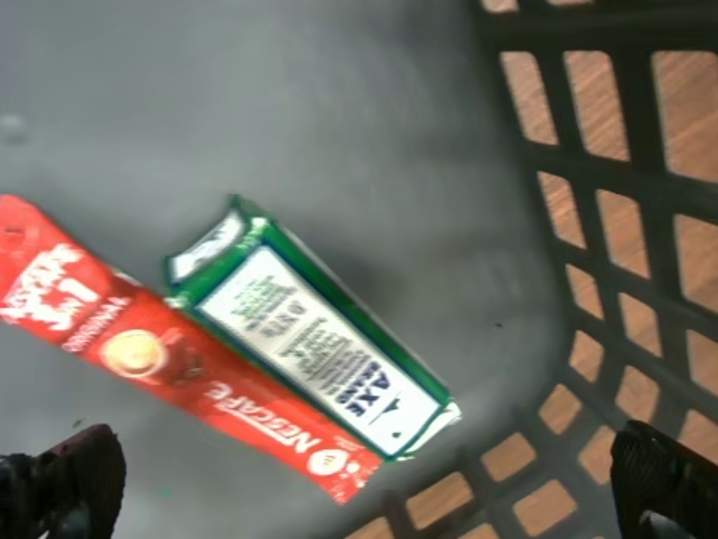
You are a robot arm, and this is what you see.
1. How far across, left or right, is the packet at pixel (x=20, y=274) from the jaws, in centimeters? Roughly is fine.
Probably 10 centimeters to the left.
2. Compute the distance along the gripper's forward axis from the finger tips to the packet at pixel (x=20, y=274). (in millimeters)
Around 51 millimeters forward.
